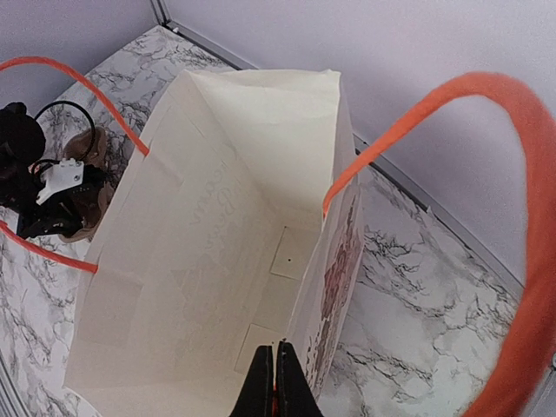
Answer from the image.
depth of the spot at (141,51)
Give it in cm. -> 61.6 centimeters
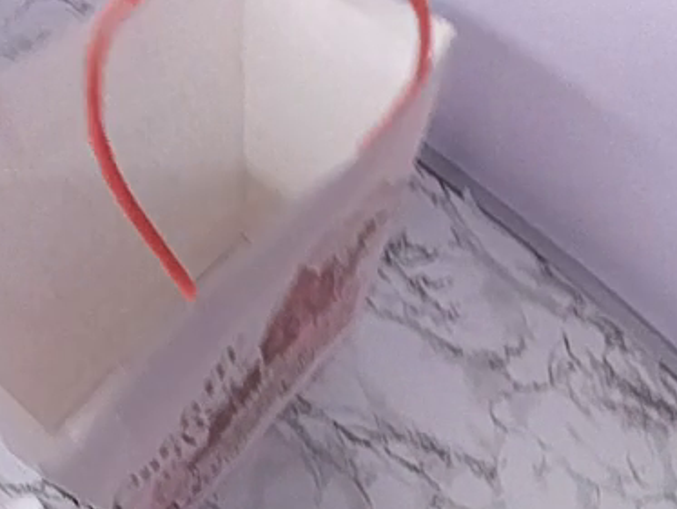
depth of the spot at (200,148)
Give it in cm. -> 33.4 centimeters
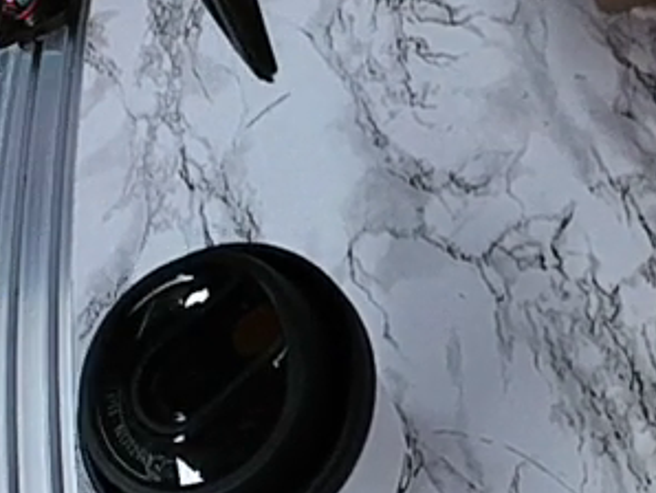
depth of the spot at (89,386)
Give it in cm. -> 20.3 centimeters
